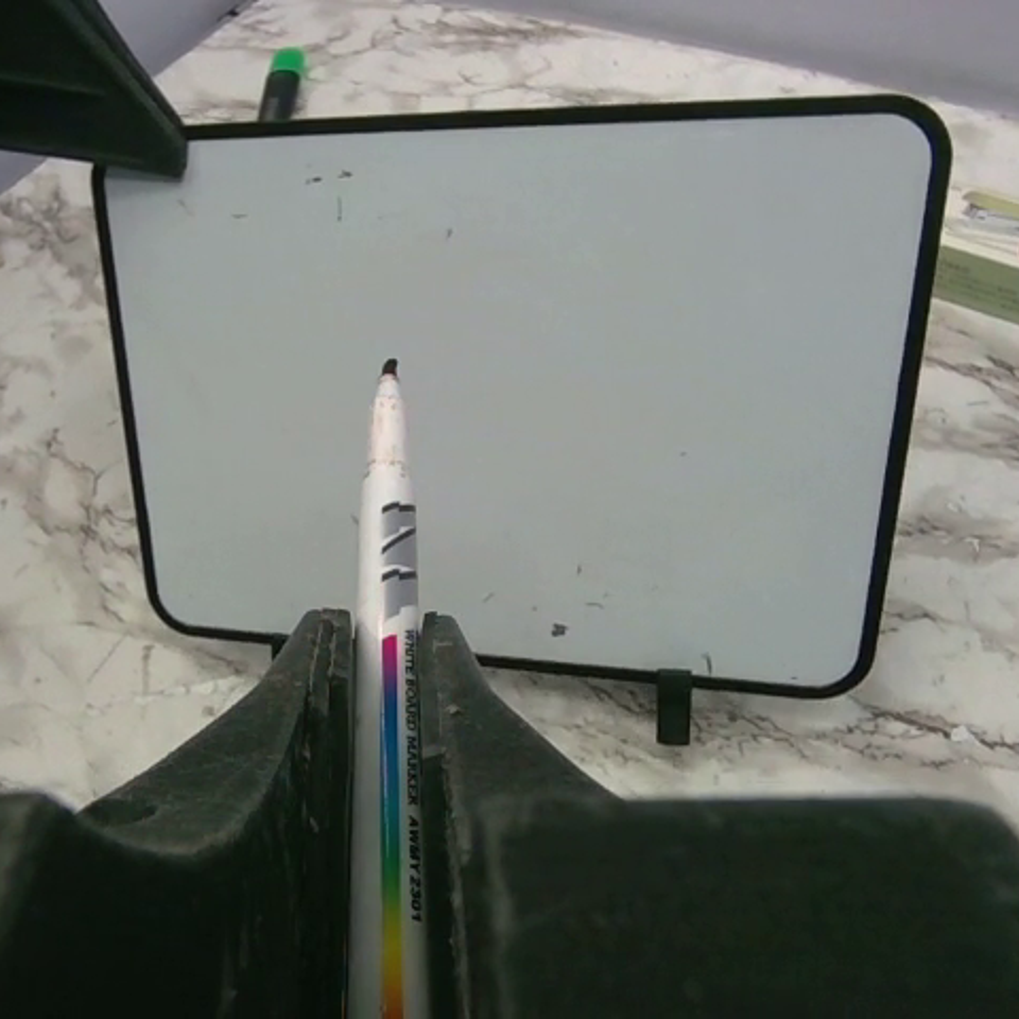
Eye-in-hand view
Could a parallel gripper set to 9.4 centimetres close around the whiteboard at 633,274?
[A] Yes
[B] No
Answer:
B
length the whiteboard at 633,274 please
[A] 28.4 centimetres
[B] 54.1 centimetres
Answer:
A
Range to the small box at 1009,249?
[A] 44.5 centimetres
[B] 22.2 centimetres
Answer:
A
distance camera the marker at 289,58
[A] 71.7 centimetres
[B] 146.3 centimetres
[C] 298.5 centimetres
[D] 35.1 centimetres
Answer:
A
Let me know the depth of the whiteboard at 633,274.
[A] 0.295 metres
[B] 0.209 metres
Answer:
A
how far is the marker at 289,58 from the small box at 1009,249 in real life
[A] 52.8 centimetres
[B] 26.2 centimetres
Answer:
A
